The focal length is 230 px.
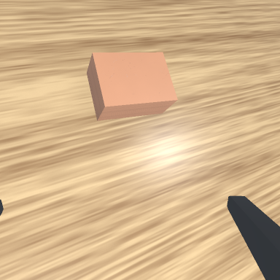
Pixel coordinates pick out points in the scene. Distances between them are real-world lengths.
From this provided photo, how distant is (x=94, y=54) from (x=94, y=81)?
25mm

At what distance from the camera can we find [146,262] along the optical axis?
0.682ft

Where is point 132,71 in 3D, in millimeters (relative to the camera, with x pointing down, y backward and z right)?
(-66, -221, -8)

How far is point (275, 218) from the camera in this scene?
10.92 inches

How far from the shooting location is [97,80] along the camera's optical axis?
0.687 ft

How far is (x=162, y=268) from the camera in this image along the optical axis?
212 millimetres

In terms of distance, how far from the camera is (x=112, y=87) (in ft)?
0.684

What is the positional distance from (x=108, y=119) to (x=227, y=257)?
18.5 centimetres

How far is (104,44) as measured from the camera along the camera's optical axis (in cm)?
26.0

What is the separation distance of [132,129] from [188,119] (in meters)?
0.073

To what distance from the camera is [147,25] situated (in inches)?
11.54

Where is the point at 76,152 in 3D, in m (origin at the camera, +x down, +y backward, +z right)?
(0.012, -0.213, -0.060)

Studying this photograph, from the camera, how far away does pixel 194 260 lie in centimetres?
22.6

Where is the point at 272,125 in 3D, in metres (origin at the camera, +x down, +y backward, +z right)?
(-0.019, -0.322, 0.177)

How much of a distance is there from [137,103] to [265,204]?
194 millimetres

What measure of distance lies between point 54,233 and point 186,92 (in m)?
0.209

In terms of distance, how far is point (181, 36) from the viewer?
30.9 centimetres
